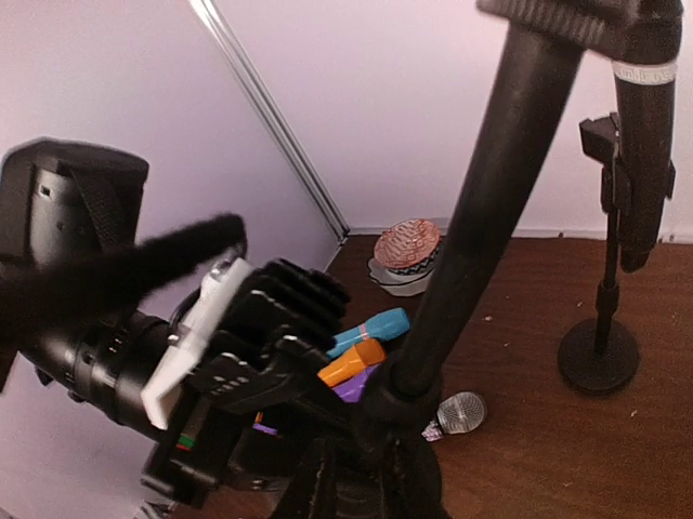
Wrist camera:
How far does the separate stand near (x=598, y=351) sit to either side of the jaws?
Roughly 29.8 centimeters right.
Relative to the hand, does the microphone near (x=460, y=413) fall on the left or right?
Right, as far as I can tell.
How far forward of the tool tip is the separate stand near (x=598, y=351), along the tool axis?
Around 23.0 centimeters to go.
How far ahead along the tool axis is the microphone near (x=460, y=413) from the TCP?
About 21.5 centimeters along the axis.
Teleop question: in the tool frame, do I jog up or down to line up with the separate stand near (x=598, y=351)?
Move down.
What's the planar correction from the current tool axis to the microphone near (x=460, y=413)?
The gripper should go 12.2 centimeters right and 22.9 centimeters down.
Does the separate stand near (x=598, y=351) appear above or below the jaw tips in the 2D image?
The separate stand near (x=598, y=351) appears above the jaw tips in the 2D image.
